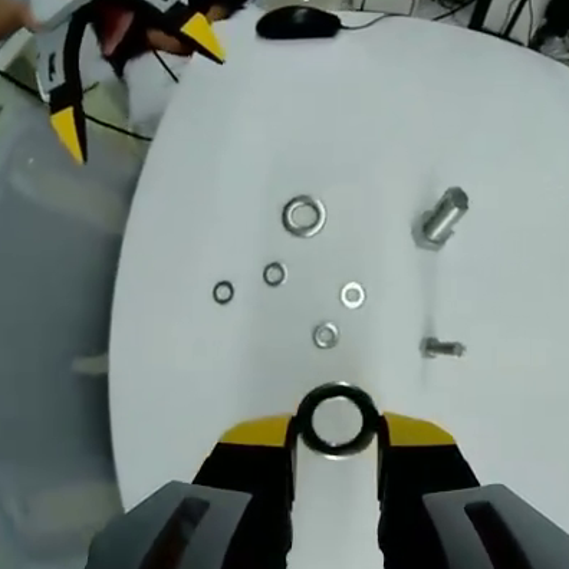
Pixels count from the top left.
If I exchange the positions of the small washer at pixel <303, 213> and the small bolt at pixel <431, 348>, which way does the small washer at pixel <303, 213> travel in this photo, right or left?
Answer: right
Cutting a strip off one side of this photo to lose the black mouse but keep the small bolt at pixel <431, 348>, which side should I cut, right or left?
Answer: left
If fog creeps into the image from the top edge, which of the black mouse or the small washer at pixel <303, 213> is swallowed first?
Answer: the black mouse
